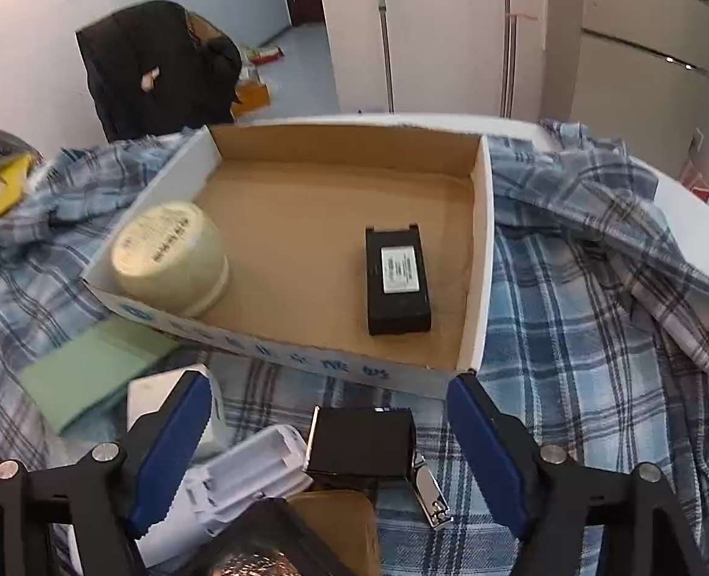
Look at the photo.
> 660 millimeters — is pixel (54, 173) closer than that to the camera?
yes
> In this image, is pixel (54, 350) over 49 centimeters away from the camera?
no
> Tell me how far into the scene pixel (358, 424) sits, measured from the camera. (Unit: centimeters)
about 14.6 centimeters
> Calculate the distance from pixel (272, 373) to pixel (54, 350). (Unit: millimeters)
about 170 millimeters
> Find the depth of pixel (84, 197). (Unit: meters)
about 0.313 meters
